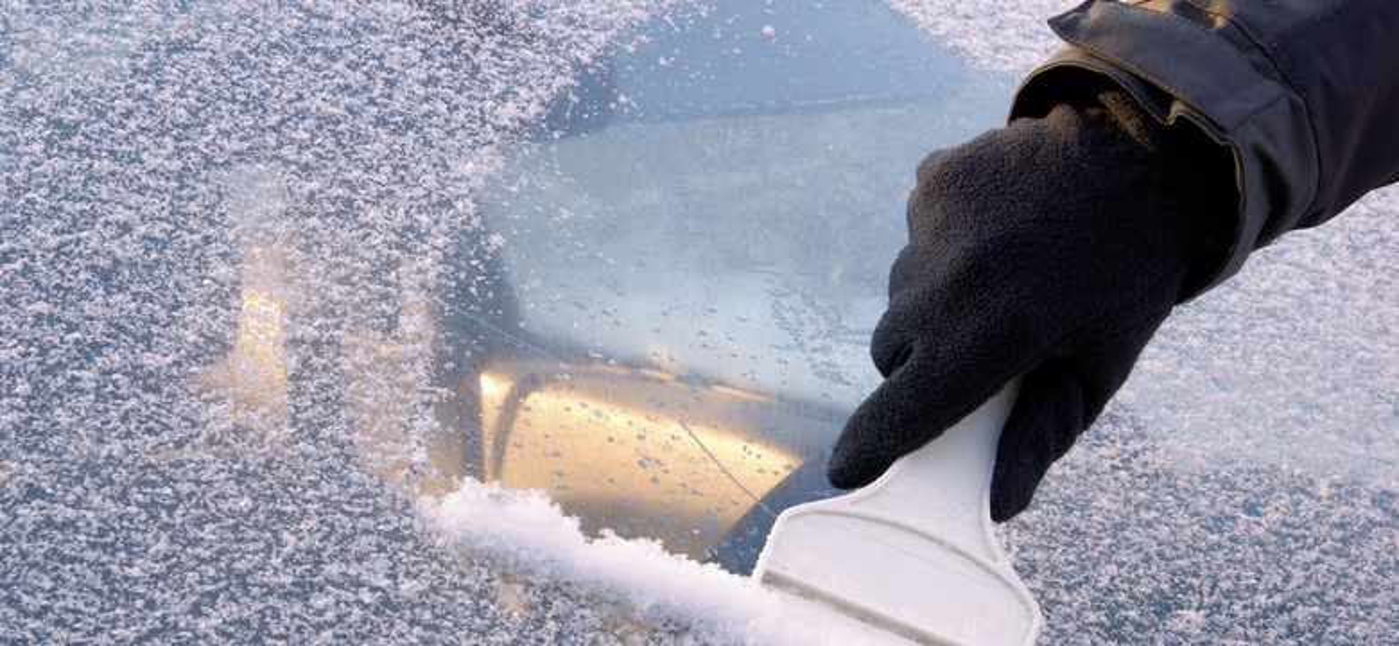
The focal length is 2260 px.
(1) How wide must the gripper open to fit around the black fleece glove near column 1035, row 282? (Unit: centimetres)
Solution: 9.1 centimetres or so.
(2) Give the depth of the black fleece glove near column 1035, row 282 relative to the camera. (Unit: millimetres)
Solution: Close to 724 millimetres.
